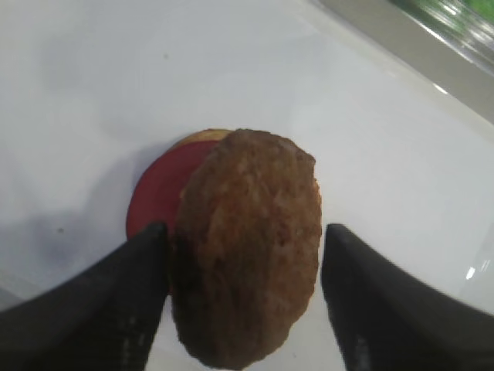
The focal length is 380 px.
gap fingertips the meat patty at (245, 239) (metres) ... 0.01
